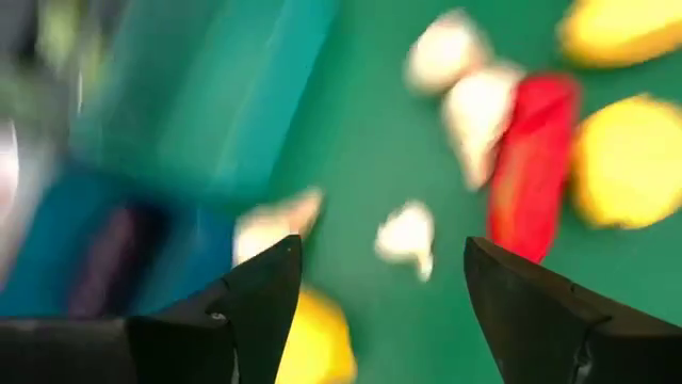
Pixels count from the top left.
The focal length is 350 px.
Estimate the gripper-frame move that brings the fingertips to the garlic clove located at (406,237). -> Right: 2.6 centimeters, down: 3.5 centimeters, forward: 8.2 centimeters.
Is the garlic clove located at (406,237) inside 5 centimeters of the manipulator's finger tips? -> No.
